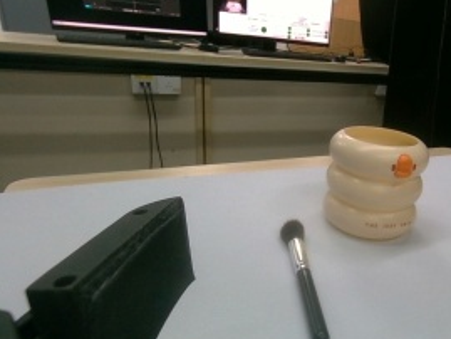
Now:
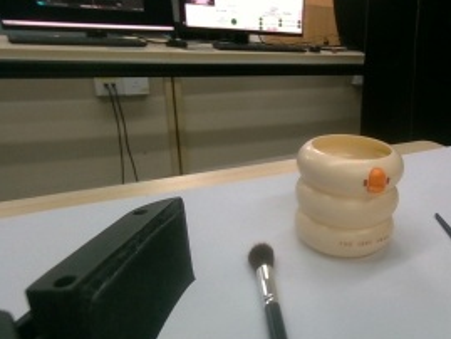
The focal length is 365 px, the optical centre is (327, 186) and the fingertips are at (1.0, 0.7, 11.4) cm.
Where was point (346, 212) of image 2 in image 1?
[373, 195]
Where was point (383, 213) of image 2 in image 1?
[407, 200]
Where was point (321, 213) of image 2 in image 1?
[349, 196]
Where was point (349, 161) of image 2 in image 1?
[379, 147]
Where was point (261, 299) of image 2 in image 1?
[293, 267]
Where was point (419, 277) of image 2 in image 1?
[440, 261]
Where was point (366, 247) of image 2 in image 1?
[390, 230]
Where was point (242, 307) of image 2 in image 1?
[275, 273]
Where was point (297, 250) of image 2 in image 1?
[325, 230]
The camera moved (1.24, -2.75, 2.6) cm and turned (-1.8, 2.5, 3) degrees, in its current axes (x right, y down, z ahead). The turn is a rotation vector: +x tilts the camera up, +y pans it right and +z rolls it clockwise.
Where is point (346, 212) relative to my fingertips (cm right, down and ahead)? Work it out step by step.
Same point in image 1: (373, 195)
Lens distortion: small
Without the rotation = (373, 195) rotated by (1.8, -2.5, -3) degrees = (357, 182)
Shift in y = 182 - 212 = -30 px
Pixels from centre = 182 - 186 = -4 px
Depth = (focal length * move down - pixels from centre * move ahead) / shift = (365 * (-2.75) - (-4) * 2.6) / (-30) = (-1003.75 - (-10.4)) / (-30) = -993.35 / (-30) = 33.1 cm
Right of the camera = (x - centre x) * depth / focal length = (346 - 327) * 33.1 / 365 = 1.7 cm
Down from the camera = (y - centre y) * depth / focal length = (212 - 186) * 33.1 / 365 = 2.4 cm
Offset = (right, down, depth) - fingertips = (1.7, 2.4, 33.1) - (1.0, 0.7, 11.4) = (0.7, 1.7, 21.7) cm
Between the fingers? no
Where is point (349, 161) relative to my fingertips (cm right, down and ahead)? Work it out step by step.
Same point in image 1: (379, 147)
Lens distortion: small
Without the rotation = (379, 147) rotated by (1.8, -2.5, -3) degrees = (361, 133)
Shift in y = 133 - 161 = -28 px
Pixels from centre = 133 - 186 = -53 px
Depth = (focal length * move down - pixels from centre * move ahead) / shift = (365 * (-2.75) - (-53) * 2.6) / (-28) = (-1003.75 - (-137.8)) / (-28) = -865.95 / (-28) = 30.9 cm
Right of the camera = (x - centre x) * depth / focal length = (349 - 327) * 30.9 / 365 = 1.9 cm
Down from the camera = (y - centre y) * depth / focal length = (161 - 186) * 30.9 / 365 = -2.1 cm
Offset = (right, down, depth) - fingertips = (1.9, -2.1, 30.9) - (1.0, 0.7, 11.4) = (0.9, -2.8, 19.5) cm
Between the fingers? no
